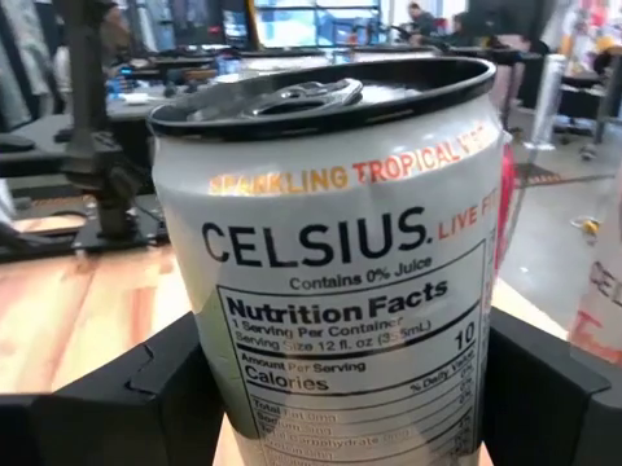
Calculate the distance from the spot at pixel x=195, y=101 to the spot at pixel x=68, y=348. Answer in cm. Leave out the unit.
48.6
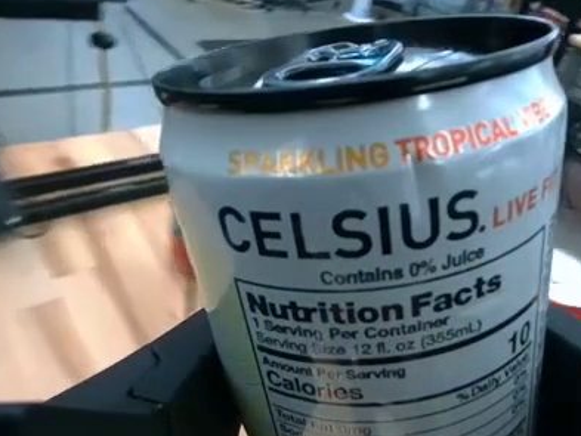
Calculate the distance from the spot at pixel x=3, y=36 to the spot at pixel x=22, y=283. Answer in cm. Leave out the unit.
290.9
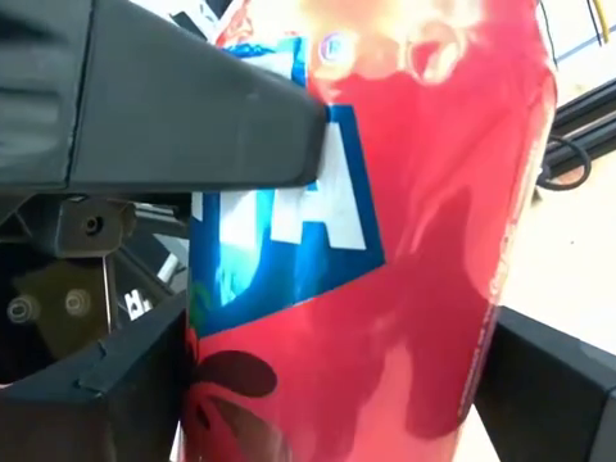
Calculate the distance from the spot at pixel x=537, y=245 to the spot at pixel x=344, y=419. Answer in cm. Leave out the unit.
31.1
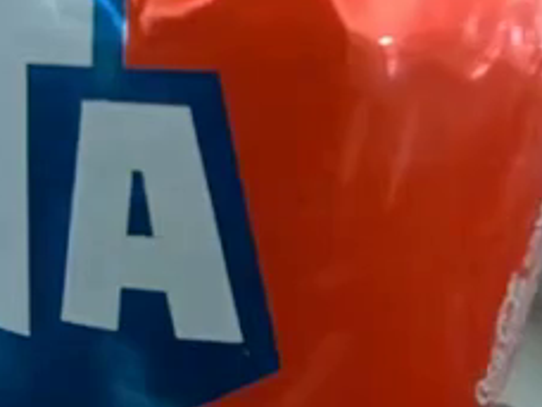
Calculate the distance from the spot at pixel x=200, y=308 to the spot at pixel x=407, y=303. Answer in cm. Leave out the unit.
1.7
